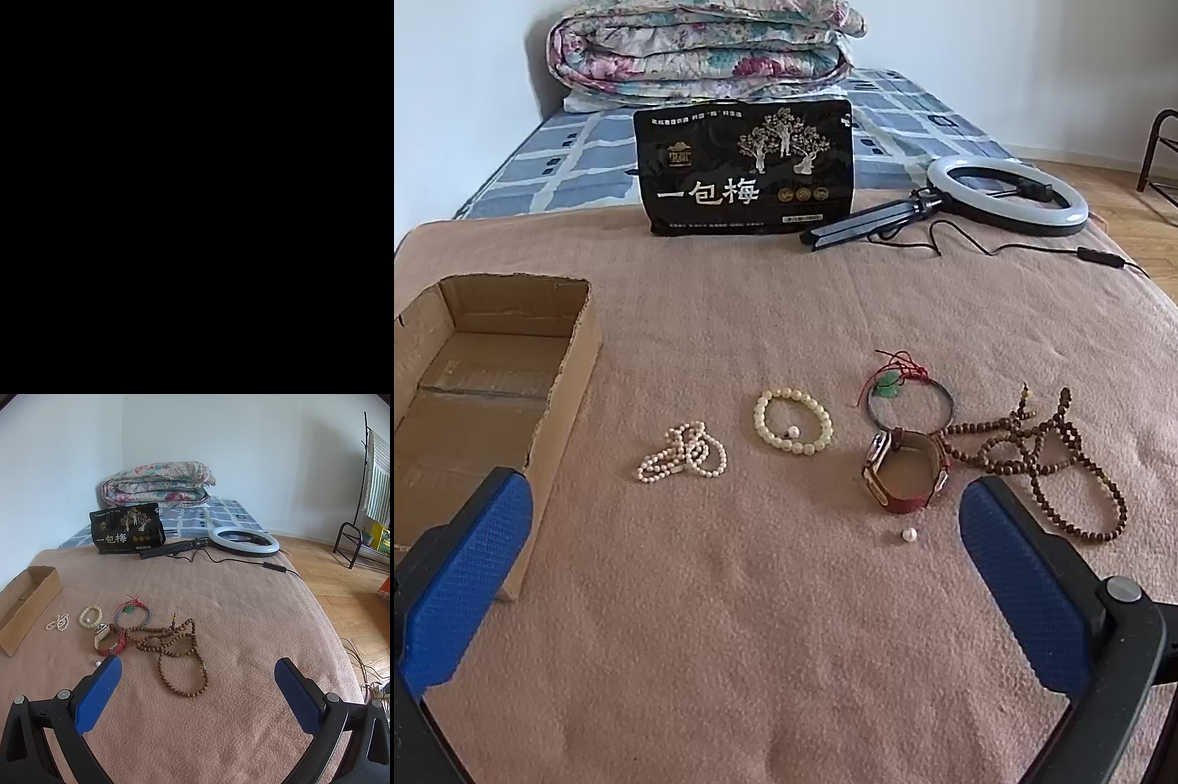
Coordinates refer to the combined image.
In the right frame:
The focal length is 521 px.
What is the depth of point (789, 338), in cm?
44.6
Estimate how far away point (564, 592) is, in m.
0.27
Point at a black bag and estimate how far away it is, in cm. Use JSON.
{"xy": [745, 169], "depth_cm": 55.0}
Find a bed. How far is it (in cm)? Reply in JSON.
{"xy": [739, 639], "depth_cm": 24.8}
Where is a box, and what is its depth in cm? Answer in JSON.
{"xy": [449, 417], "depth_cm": 36.8}
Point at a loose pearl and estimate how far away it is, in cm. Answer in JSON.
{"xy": [909, 535], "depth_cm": 28.9}
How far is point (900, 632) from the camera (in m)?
0.24
